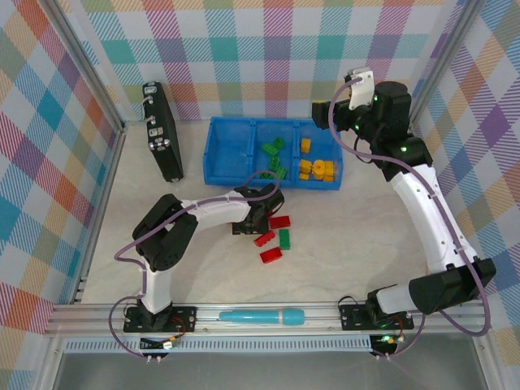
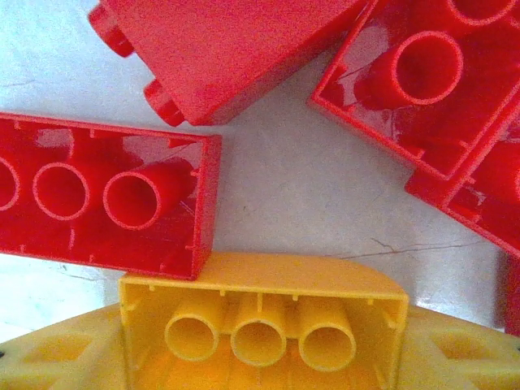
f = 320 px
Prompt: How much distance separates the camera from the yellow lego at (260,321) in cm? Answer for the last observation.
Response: About 6.9 centimeters

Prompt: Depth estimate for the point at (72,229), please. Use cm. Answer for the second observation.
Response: About 7.6 centimeters

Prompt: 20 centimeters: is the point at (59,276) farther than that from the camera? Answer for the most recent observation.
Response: Nope

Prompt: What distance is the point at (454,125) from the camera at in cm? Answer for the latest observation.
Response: About 6.8 centimeters

